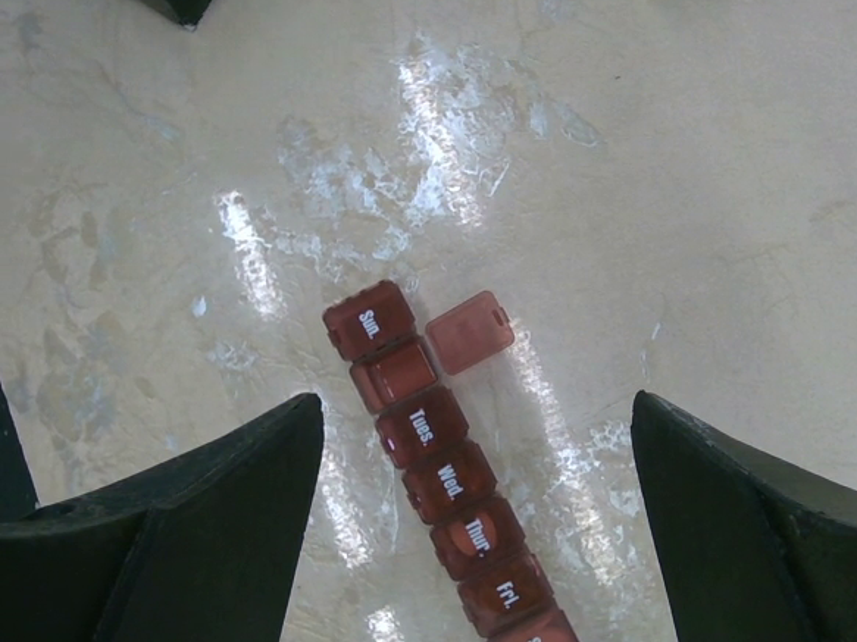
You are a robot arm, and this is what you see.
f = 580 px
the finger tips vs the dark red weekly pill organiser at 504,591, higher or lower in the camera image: higher
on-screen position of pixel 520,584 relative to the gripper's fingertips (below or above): below
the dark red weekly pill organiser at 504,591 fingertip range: 6.0 inches
